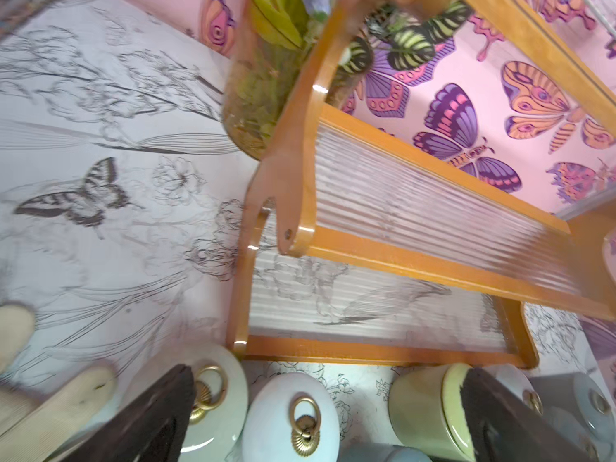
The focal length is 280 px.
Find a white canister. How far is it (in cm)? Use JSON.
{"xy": [290, 424], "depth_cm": 18.6}
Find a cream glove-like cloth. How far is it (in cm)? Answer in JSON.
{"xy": [9, 397], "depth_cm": 18.3}
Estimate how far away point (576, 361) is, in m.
0.574
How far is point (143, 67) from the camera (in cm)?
37.1
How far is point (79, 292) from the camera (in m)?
0.233
